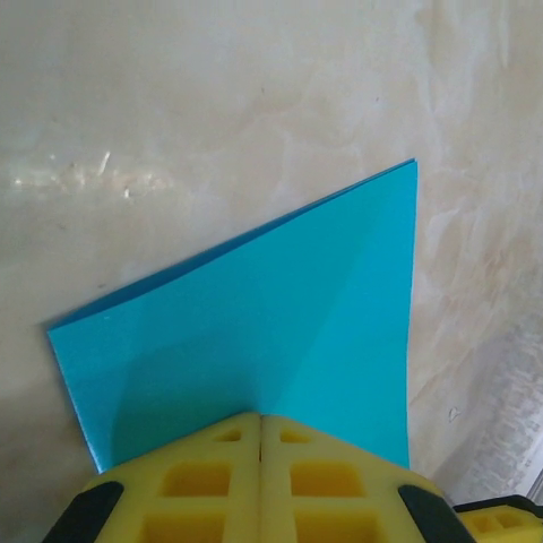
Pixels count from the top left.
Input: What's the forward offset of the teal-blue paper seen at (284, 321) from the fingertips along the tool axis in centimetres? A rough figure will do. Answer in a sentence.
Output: The remaining forward travel before the fingers are even with the teal-blue paper seen at (284, 321) is 1 cm.
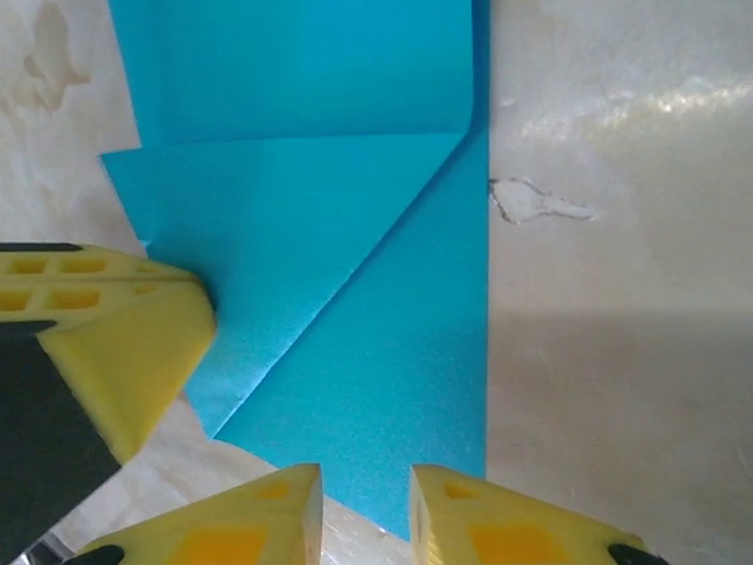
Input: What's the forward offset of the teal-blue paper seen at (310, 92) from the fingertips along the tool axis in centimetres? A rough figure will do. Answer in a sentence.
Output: The remaining forward travel before the fingers are even with the teal-blue paper seen at (310, 92) is 4 cm.
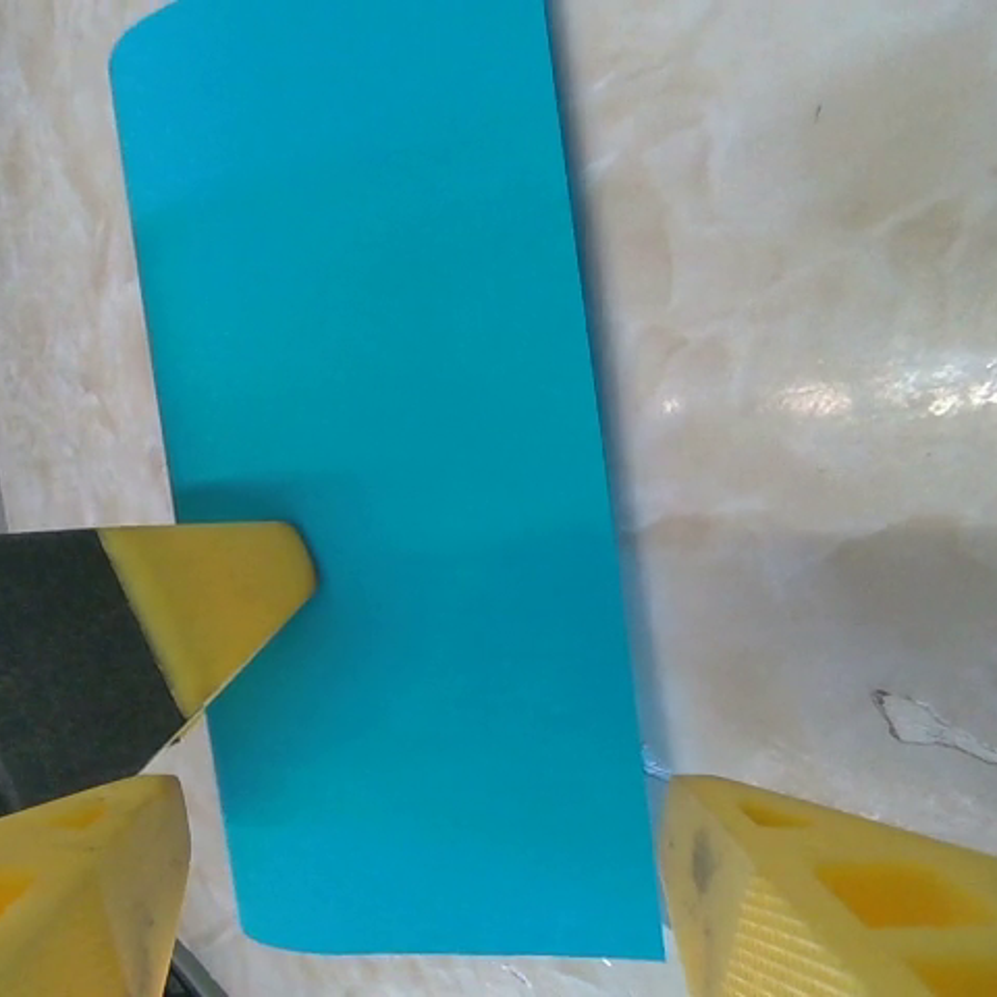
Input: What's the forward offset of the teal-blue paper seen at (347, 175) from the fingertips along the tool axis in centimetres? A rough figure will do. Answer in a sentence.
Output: The remaining forward travel before the fingers are even with the teal-blue paper seen at (347, 175) is 11 cm.
